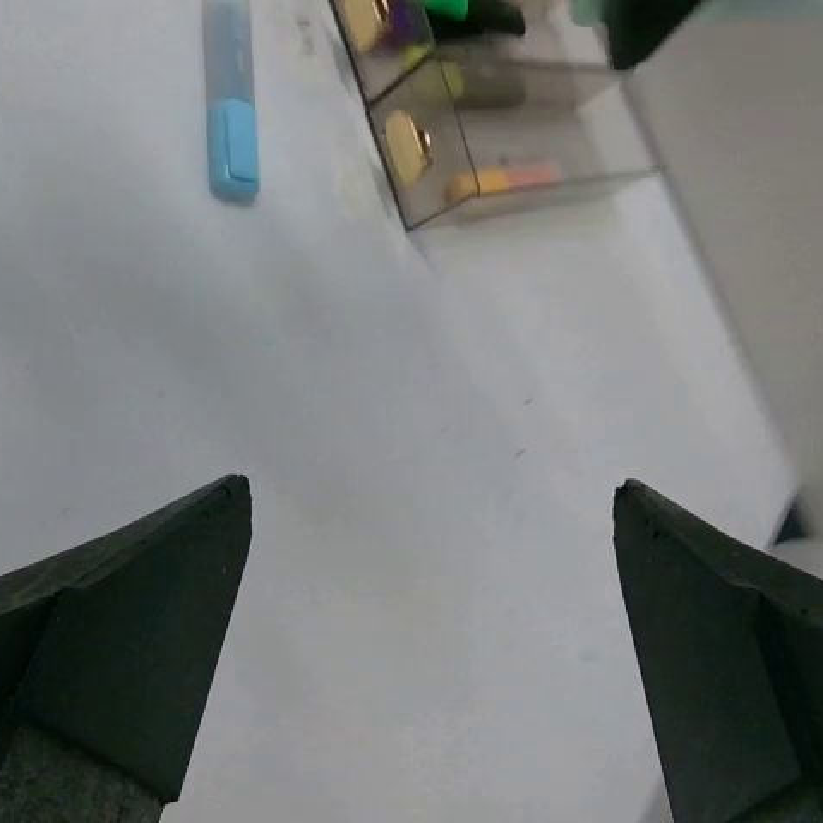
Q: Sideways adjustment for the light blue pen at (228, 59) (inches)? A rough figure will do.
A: left by 4 inches
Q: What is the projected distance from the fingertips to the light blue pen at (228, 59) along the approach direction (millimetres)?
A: 272 millimetres
